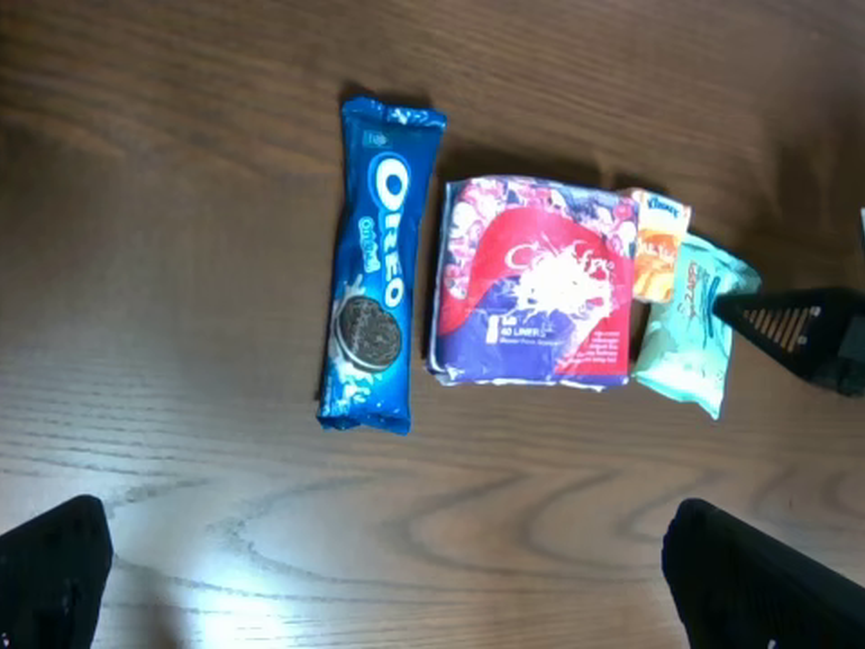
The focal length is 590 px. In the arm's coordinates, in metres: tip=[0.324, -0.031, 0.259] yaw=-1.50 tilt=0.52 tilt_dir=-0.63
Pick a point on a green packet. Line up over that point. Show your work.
Green packet: pixel (685, 357)
Spot straight below the gripper: (225, 351)
Offset right in the image ≈ 0.314 m
Offset up in the image ≈ -0.010 m
Image right, in the arm's axes = (cos(yaw), sin(yaw)) = (cos(-1.50), sin(-1.50)) = (0.071, -0.997)
Image up, in the arm's axes = (-sin(yaw), cos(yaw)) = (0.997, 0.071)
Move = offset right · image right + offset up · image up = 0.314 · (0.071, -0.997) + (-0.010) · (0.997, 0.071) = (0.012, -0.314) m
Goal = tip + move = (0.324, -0.031) + (0.012, -0.314) = (0.336, -0.345) m
Distance to move = √(0.012² + (-0.314)²) = 0.314 m
Lined up before moving (within 0.02 m)? 0.314 ≥ 0.02, so no
